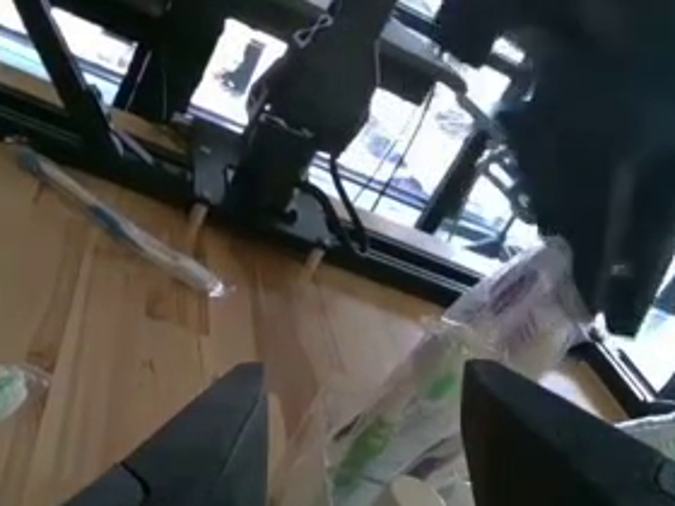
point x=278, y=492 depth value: 15.3 inches.
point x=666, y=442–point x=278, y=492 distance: 7.4 inches.
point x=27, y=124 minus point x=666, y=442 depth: 11.7 inches.
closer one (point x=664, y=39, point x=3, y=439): Point x=664, y=39.
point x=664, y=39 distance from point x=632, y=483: 9.2 inches.
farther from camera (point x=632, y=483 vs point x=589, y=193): Point x=589, y=193.
